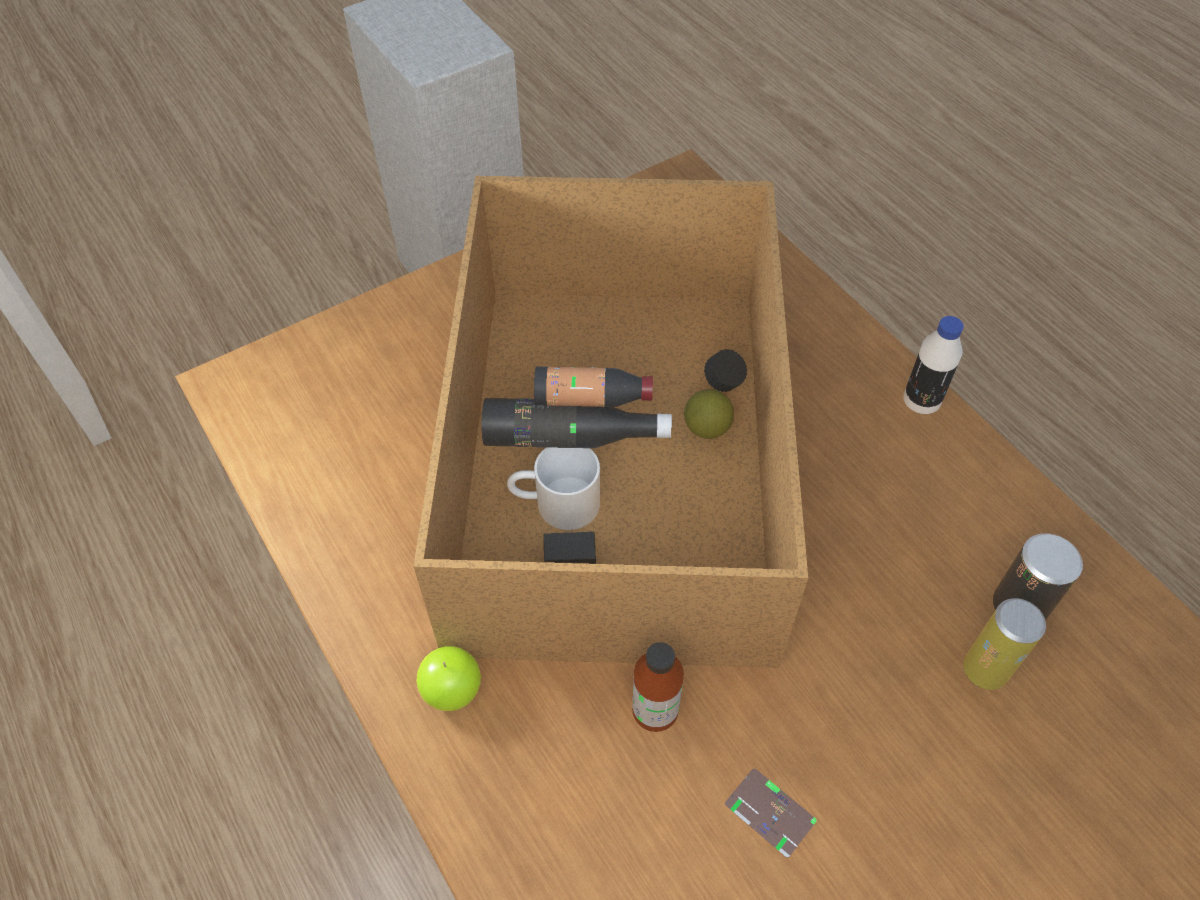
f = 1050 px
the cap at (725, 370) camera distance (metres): 1.4
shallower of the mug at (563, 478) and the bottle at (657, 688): bottle
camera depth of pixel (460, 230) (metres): 2.4
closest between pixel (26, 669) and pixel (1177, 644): pixel (1177, 644)
